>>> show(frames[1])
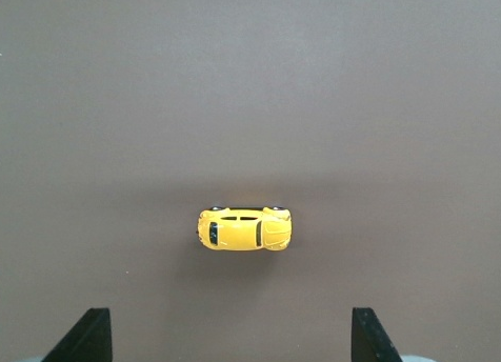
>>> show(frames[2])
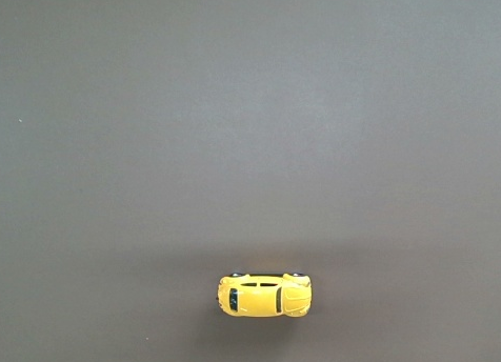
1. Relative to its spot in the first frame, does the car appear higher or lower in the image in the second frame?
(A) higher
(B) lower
(B) lower
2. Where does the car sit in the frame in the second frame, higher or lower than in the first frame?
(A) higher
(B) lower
(B) lower
